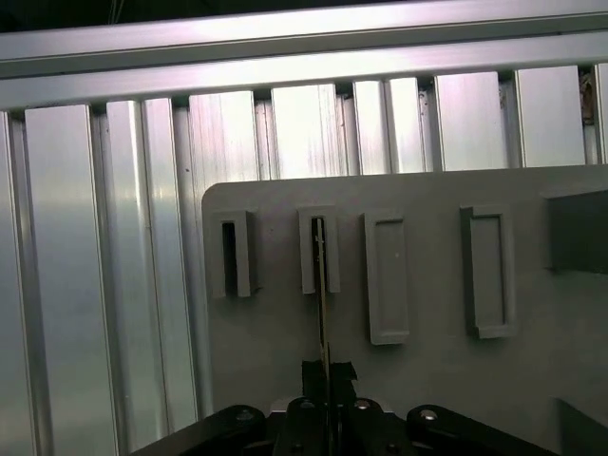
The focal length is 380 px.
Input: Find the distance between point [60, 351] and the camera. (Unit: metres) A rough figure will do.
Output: 0.18
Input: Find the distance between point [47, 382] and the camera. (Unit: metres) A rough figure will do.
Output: 0.18
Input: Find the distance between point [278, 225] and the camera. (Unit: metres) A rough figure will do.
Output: 0.17
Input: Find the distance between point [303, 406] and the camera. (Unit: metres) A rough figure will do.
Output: 0.11
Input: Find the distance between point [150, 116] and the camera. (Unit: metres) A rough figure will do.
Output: 0.18
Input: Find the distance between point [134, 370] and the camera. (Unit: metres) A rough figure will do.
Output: 0.18
